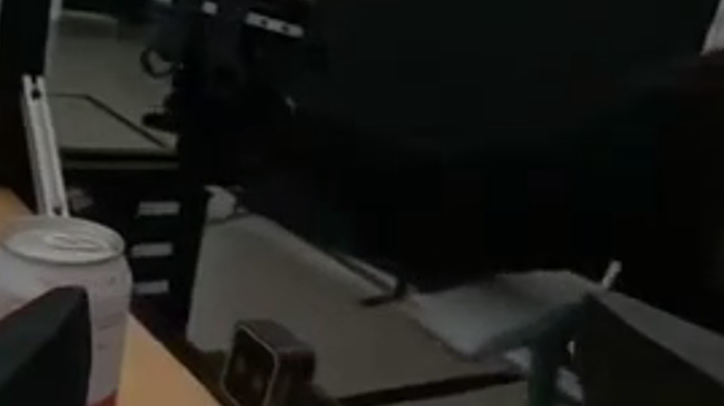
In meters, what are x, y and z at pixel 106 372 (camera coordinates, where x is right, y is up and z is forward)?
(-0.112, -0.074, 0.370)

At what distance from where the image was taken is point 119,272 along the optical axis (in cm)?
36.5

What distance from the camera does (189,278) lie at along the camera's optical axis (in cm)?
93.9

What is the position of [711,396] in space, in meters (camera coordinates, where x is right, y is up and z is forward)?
(0.032, -0.018, 0.085)

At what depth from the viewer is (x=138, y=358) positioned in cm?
53.6

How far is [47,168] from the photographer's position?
2.460 feet

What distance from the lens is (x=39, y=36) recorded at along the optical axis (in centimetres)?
76.8

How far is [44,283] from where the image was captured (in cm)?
34.2

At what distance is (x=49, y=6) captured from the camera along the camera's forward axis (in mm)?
781

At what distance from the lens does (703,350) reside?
91 mm

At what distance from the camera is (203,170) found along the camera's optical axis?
3.023 ft
